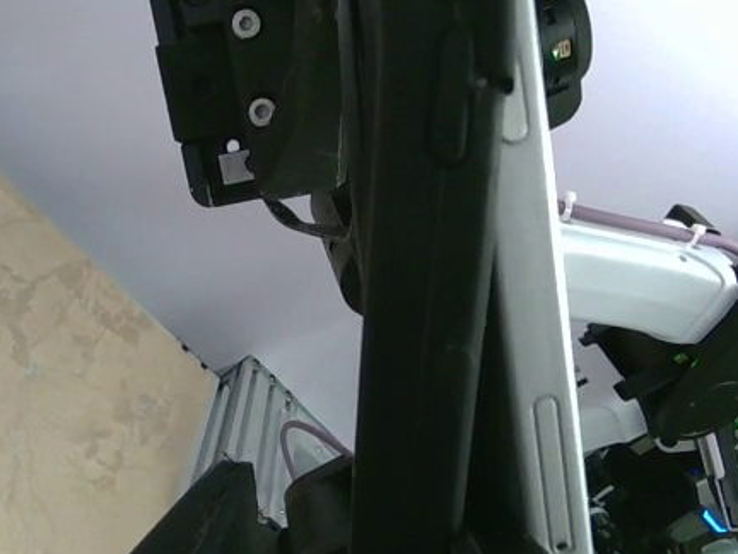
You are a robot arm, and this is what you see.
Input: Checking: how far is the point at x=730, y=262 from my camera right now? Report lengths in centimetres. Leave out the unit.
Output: 39.4
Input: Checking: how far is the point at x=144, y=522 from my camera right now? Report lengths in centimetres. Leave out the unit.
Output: 49.8
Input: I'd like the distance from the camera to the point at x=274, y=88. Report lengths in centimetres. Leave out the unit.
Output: 15.9
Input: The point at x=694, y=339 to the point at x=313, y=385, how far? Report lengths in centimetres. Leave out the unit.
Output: 51.4
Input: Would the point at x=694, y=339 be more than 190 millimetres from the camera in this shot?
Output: yes
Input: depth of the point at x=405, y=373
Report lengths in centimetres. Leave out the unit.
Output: 7.0
